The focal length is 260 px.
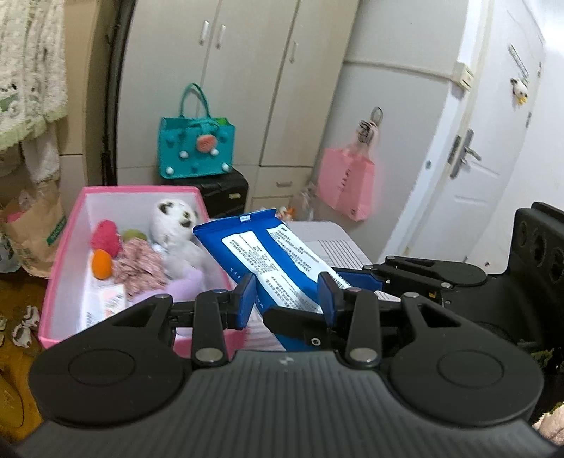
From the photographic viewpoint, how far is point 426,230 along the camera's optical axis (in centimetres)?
107.4

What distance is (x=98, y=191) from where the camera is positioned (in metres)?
0.35

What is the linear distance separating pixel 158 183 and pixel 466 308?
118.9cm

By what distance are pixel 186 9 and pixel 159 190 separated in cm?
84.1

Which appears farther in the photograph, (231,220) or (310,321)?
(231,220)

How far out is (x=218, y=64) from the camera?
0.93 m

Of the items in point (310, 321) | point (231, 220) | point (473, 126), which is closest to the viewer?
point (310, 321)

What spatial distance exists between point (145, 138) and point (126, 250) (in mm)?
784

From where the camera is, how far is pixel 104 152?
3.523 feet

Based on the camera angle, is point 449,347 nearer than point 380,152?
Yes

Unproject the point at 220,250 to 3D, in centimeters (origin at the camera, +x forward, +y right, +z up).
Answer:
(17.5, -4.3, -2.2)

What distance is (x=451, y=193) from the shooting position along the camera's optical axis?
1.00 metres

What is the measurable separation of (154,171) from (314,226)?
0.79m

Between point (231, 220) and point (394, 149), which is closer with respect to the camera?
point (231, 220)

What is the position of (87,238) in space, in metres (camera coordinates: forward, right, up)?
(0.347, -0.327, -0.035)

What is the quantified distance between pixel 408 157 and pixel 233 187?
0.71m

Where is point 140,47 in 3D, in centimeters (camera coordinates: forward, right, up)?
(72.8, -54.5, 64.2)

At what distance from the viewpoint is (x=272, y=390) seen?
44 millimetres

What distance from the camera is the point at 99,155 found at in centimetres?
106.5

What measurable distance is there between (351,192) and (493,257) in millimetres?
1194

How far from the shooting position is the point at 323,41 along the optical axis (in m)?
1.07

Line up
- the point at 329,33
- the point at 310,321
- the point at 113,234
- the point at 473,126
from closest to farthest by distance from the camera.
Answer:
the point at 310,321 → the point at 113,234 → the point at 473,126 → the point at 329,33

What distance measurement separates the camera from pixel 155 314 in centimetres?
8.0
